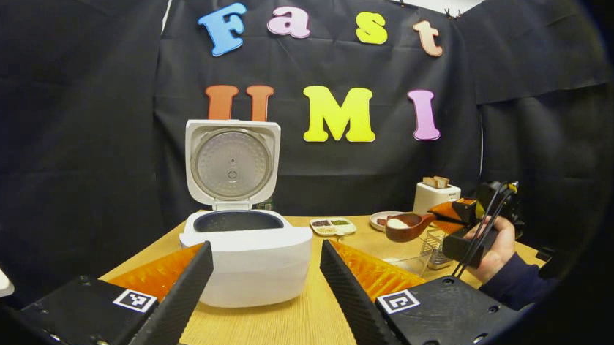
At what distance from the camera does the white rice cooker seen at [246, 250] appear? Answer: approximately 30.9 cm
Estimate how far from the lens the spot at pixel [360, 229] is. Answer: approximately 80.6 cm
How much distance separates the camera from the spot at pixel [235, 248]? Answer: approximately 30.5 cm
